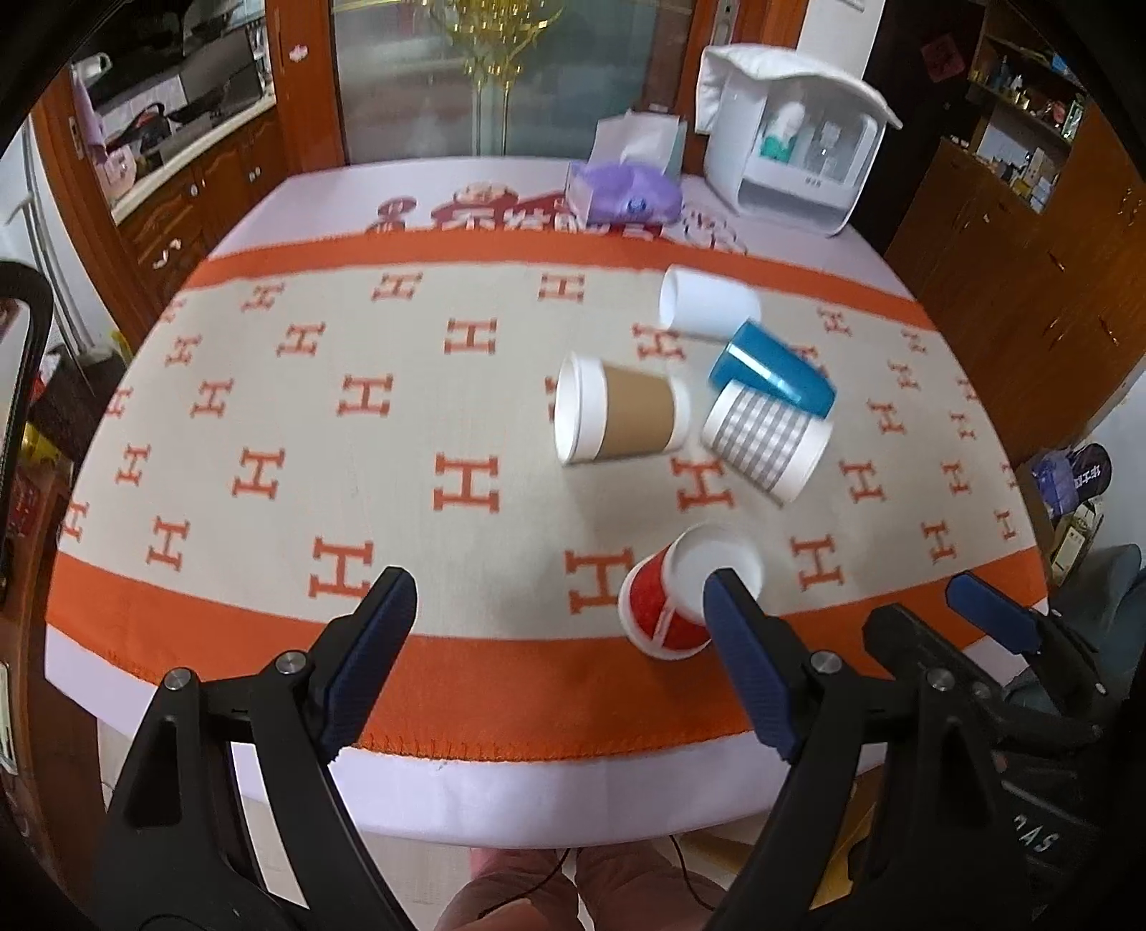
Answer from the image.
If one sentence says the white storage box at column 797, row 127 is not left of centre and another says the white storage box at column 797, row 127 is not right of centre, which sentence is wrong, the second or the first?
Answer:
The second.
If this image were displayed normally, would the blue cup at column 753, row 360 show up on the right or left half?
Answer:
Right.
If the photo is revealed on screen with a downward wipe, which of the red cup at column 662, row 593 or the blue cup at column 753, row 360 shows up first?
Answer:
The blue cup.
